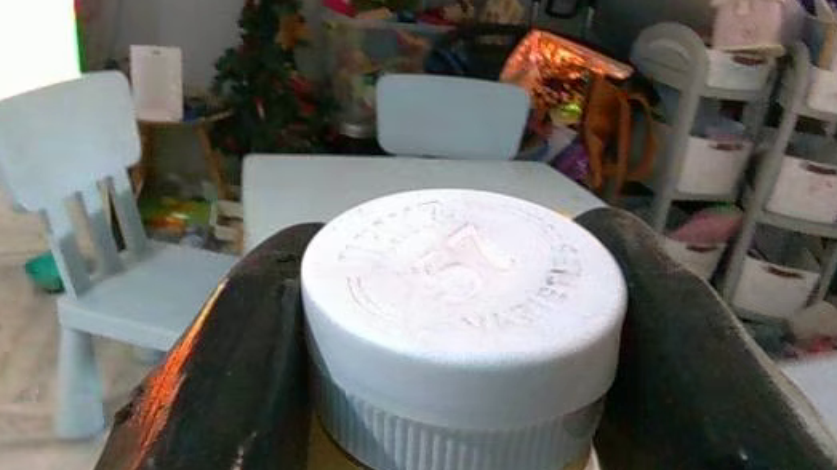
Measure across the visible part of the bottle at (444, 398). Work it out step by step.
True size ≈ 3.0 cm
Edges: (316, 398), (600, 398)
Size in pixels = 600 - 316 = 284 px
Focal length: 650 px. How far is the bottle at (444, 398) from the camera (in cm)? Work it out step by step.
Distance = focal length × true size / size in pixels = 650 × 3.0 / 284 = 6.9 cm
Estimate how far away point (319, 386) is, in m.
0.071
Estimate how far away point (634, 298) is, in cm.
7.4
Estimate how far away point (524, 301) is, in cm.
6.9
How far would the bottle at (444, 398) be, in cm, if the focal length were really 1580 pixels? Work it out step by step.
Distance = focal length × true size / size in pixels = 1580 × 3.0 / 284 = 16.7 cm
